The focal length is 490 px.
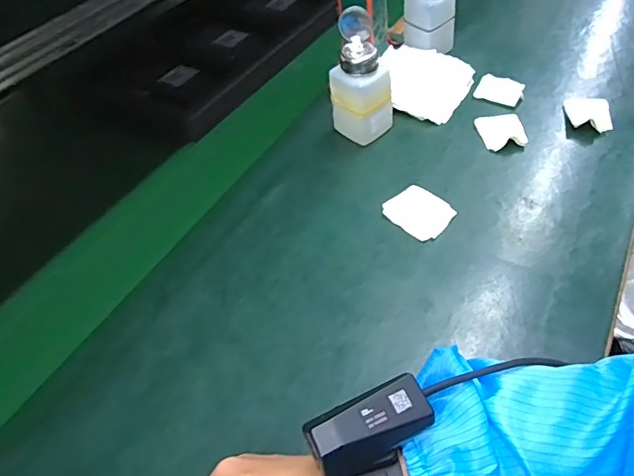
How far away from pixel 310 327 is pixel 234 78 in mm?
372

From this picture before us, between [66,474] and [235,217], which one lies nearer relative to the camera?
[66,474]

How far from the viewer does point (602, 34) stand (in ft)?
2.12

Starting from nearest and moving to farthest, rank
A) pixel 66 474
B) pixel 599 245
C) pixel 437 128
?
1. pixel 66 474
2. pixel 599 245
3. pixel 437 128

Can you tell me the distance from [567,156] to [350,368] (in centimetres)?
33.8

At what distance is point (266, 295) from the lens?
43.7cm

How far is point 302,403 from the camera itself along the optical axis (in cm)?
37.7

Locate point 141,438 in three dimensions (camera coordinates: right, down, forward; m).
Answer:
(-0.124, 0.146, 0.380)

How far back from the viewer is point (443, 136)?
54.3cm

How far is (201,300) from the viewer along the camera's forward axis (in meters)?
0.44

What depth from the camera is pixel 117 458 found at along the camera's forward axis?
374 mm

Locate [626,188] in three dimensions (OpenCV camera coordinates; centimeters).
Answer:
(32.1, -5.2, 46.2)

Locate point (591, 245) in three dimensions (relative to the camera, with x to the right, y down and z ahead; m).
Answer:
(0.258, 0.007, 0.424)

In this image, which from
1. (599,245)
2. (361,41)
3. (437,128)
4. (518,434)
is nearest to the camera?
(518,434)

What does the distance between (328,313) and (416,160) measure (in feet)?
0.67

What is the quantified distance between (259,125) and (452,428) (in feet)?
1.40

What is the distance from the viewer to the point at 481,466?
0.895 feet

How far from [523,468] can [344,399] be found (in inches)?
5.59

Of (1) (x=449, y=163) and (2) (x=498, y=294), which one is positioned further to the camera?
(1) (x=449, y=163)

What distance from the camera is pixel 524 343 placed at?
0.37 meters

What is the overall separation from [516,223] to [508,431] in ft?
0.75

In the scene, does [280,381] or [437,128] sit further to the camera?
[437,128]

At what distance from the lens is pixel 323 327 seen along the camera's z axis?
41.2 centimetres
